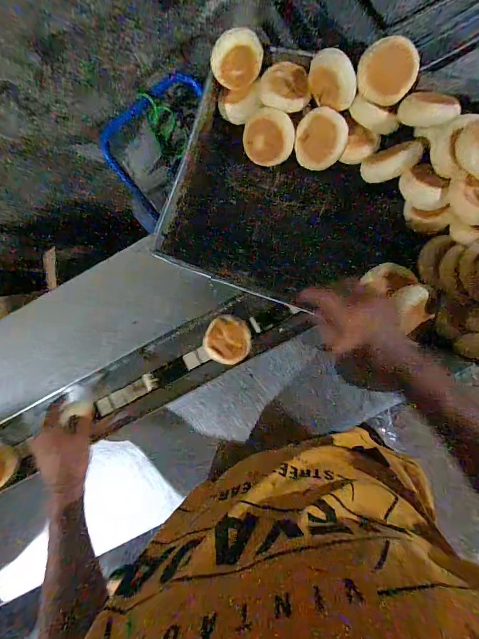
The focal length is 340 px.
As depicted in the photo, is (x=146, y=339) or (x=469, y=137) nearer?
(x=469, y=137)

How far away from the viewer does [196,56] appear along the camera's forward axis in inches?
19.68

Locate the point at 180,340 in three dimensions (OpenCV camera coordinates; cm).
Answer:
(-10.3, 3.7, 59.8)

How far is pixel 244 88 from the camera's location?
0.532 m

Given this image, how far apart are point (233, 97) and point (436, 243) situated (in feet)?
1.264

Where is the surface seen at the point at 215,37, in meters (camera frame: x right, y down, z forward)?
(-0.035, -0.409, 0.495)

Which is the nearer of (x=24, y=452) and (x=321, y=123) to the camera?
(x=321, y=123)

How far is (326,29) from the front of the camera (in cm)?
48.8

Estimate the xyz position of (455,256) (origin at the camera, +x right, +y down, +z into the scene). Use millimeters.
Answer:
(312, -90, 492)

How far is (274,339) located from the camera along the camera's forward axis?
1.868ft

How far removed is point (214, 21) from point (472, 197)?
0.438m

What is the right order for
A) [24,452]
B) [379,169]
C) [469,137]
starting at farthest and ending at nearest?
[24,452] > [379,169] > [469,137]

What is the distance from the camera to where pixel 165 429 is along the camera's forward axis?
56.8 cm

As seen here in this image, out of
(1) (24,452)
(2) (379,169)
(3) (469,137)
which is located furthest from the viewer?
(1) (24,452)

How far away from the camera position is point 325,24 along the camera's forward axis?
0.486m

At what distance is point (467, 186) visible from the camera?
0.466 meters

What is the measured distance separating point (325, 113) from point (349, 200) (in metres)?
0.134

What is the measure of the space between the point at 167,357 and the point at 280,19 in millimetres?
542

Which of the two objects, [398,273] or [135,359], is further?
[135,359]

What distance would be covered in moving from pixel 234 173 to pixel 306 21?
0.738ft

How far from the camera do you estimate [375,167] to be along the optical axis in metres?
0.517

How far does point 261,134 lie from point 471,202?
1.072ft

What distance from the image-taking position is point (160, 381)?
0.591m
